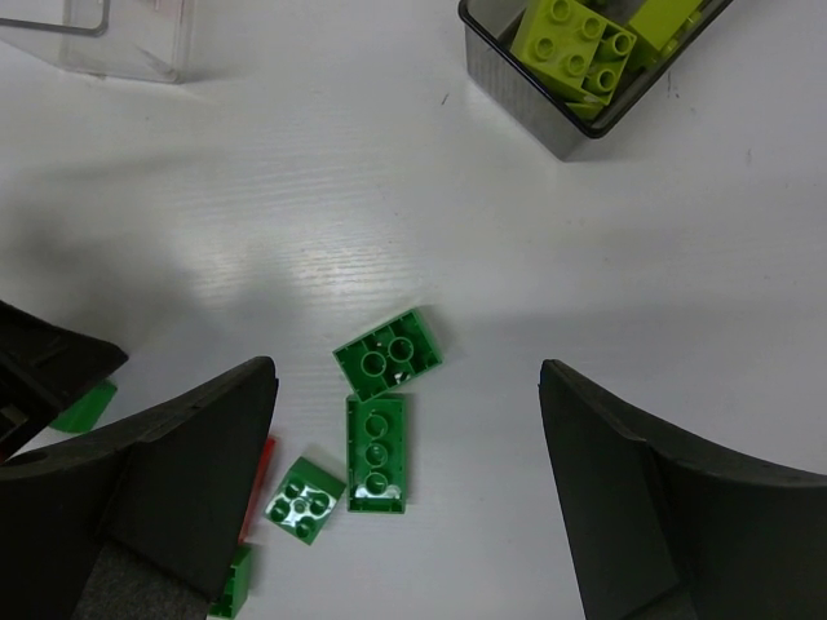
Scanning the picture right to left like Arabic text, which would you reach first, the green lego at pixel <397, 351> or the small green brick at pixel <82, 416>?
the green lego
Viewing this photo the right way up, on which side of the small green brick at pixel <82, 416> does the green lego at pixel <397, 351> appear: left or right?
right
